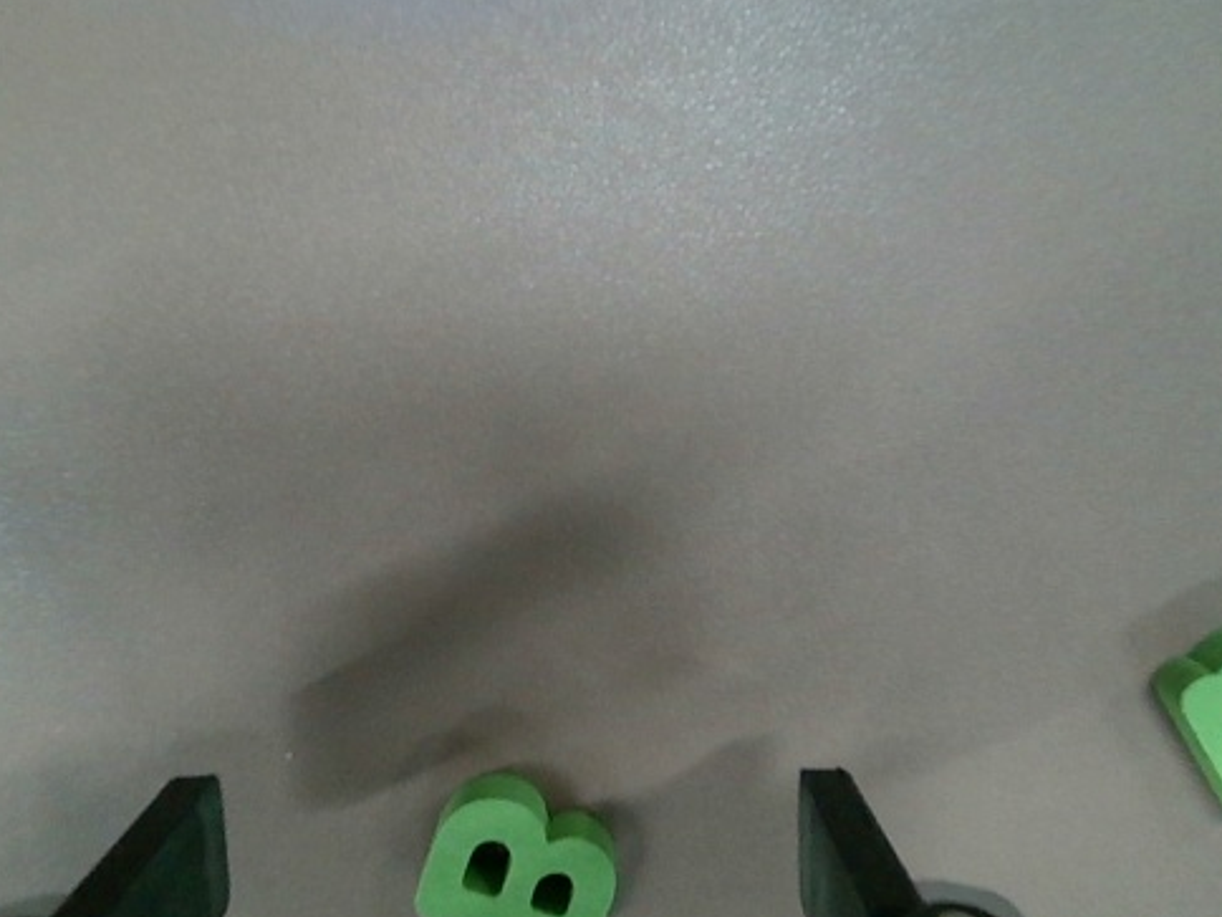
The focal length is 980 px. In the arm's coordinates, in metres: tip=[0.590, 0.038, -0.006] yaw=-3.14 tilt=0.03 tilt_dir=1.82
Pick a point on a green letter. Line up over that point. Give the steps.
Green letter: at (526, 882)
Where the gripper would land: (513, 789)
Error right in the picture: about 0.002 m
Error up in the picture: about -0.013 m
Picture right, in the arm's axes = (cos(yaw), sin(yaw)) = (cos(-3.14), sin(-3.14)) = (-1.000, -0.002)
Picture up, in the arm's axes = (-sin(yaw), cos(yaw)) = (0.002, -1.000)
Move = error right * picture right + error up * picture up = 0.002 * (-1.000, -0.002) + (-0.013) * (0.002, -1.000) = (-0.002, 0.013) m
Goal = tip + move = (0.590, 0.038) + (-0.002, 0.013) = (0.588, 0.051) m
Length of the move = sqrt((-0.002)^2 + 0.013^2) = 0.013 m
Lined up to begin with (within 0.02 m)? 0.013 < 0.02, so yes
